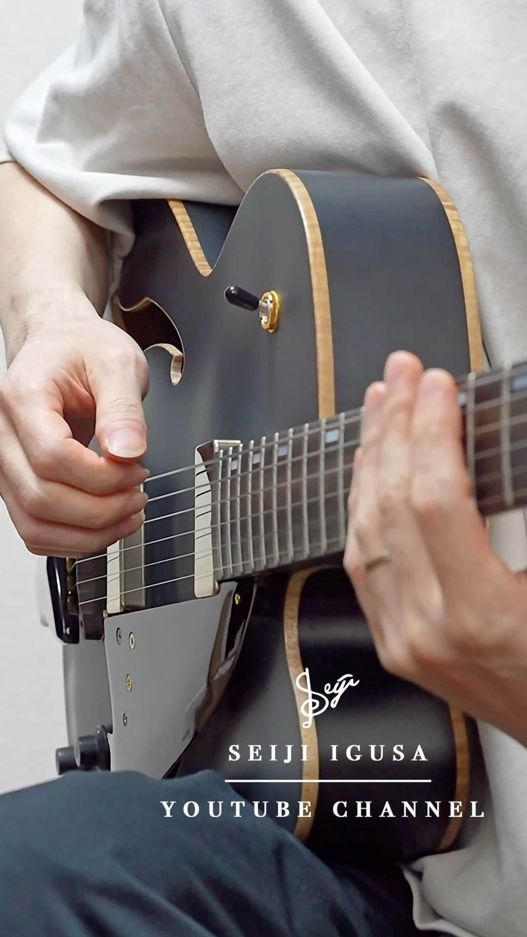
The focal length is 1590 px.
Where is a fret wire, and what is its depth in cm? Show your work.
Pixel: (505, 444)
Edge pixels: (505, 373), (507, 507)
Size in the image = √((507 - 505)² + (507 - 373)²) = 134 px
Real size ≈ 4.6 cm
Depth = focal length · real size / size in the image = 1590 · 4.6 / 134 = 54.6 cm
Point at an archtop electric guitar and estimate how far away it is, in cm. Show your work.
Pixel: (277, 503)
Edge pixels: (268, 812), (301, 175)
Size in the image = √((301 - 268)² + (812 - 175)²) = 638 px
Real size ≈ 28.7 cm
Depth = focal length · real size / size in the image = 1590 · 28.7 / 638 = 71.5 cm
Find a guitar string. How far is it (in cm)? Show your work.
Pixel: (228, 499)
Edge pixels: (73, 564), (354, 443)
Size in the image = √((354 - 73)² + (564 - 443)²) = 306 px
Real size ≈ 13.3 cm
Depth = focal length · real size / size in the image = 1590 · 13.3 / 306 = 69.1 cm
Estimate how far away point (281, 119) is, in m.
0.79
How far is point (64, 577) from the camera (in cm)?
91.6
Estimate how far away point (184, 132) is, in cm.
88.2
